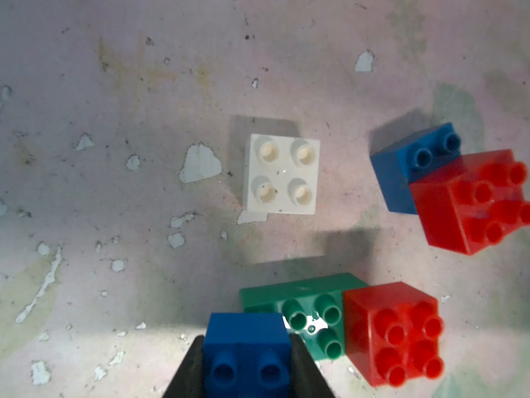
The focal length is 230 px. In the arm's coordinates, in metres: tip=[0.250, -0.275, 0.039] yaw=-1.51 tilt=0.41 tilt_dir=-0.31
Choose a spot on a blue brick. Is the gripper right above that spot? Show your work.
Blue brick: pixel (246, 341)
Going straight down, the gripper lands at: (247, 338)
Error right in the image ≈ -0.003 m
Error up in the image ≈ 0.009 m
Image right, in the arm's axes = (cos(yaw), sin(yaw)) = (cos(-1.51), sin(-1.51)) = (0.061, -0.998)
Image up, in the arm's axes = (-sin(yaw), cos(yaw)) = (0.998, 0.061)
Move = error right × image right + error up × image up = -0.003 × (0.061, -0.998) + 0.009 × (0.998, 0.061) = (0.009, 0.004) m
New position = tip + move = (0.250, -0.275) + (0.009, 0.004) = (0.259, -0.271) m
Distance to move = √(0.009² + 0.004²) = 0.010 m
Lined up (within 0.02 m)? 0.010 < 0.02, so yes
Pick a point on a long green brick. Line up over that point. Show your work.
Long green brick: pixel (307, 300)
Going straight down, the gripper lands at: (247, 338)
Error right in the image ≈ 0.030 m
Error up in the image ≈ 0.009 m
Image right, in the arm's axes = (cos(yaw), sin(yaw)) = (cos(-1.51), sin(-1.51)) = (0.061, -0.998)
Image up, in the arm's axes = (-sin(yaw), cos(yaw)) = (0.998, 0.061)
Move = error right × image right + error up × image up = 0.030 × (0.061, -0.998) + 0.009 × (0.998, 0.061) = (0.011, -0.029) m
New position = tip + move = (0.250, -0.275) + (0.011, -0.029) = (0.261, -0.304) m
Distance to move = √(0.011² + (-0.029)²) = 0.031 m
Lined up already (within 0.02 m)? 0.031 ≥ 0.02, so no
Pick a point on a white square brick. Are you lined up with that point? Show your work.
White square brick: pixel (280, 189)
Going straight down, the gripper lands at: (247, 338)
Error right in the image ≈ 0.016 m
Error up in the image ≈ 0.057 m
Image right, in the arm's axes = (cos(yaw), sin(yaw)) = (cos(-1.51), sin(-1.51)) = (0.061, -0.998)
Image up, in the arm's axes = (-sin(yaw), cos(yaw)) = (0.998, 0.061)
Move = error right × image right + error up × image up = 0.016 × (0.061, -0.998) + 0.057 × (0.998, 0.061) = (0.058, -0.012) m
New position = tip + move = (0.250, -0.275) + (0.058, -0.012) = (0.308, -0.287) m
Distance to move = √(0.058² + (-0.012)²) = 0.059 m
Lined up (within 0.02 m)? 0.059 ≥ 0.02, so no
